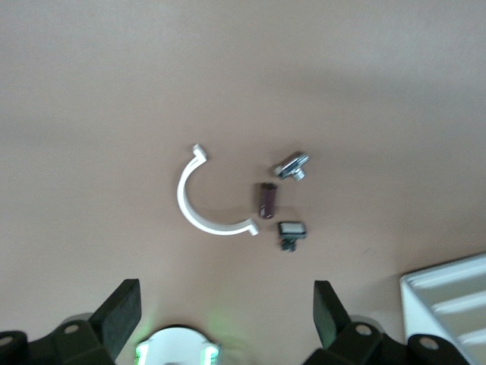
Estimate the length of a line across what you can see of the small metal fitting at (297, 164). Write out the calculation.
True size ≈ 5.8 cm
Opposite edges: (282, 179), (307, 156)
Size in pixels = sqrt((307 - 282)^2 + (179 - 156)^2) = 34 px
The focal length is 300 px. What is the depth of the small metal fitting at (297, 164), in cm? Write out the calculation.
Distance = focal length * true size / size in pixels = 300 * 5.8 / 34 = 51.2 cm
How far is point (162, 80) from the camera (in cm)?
45.3
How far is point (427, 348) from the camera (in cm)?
9.3
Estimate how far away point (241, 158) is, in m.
0.515
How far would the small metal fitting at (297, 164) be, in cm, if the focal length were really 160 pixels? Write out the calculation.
Distance = focal length * true size / size in pixels = 160 * 5.8 / 34 = 27.3 cm
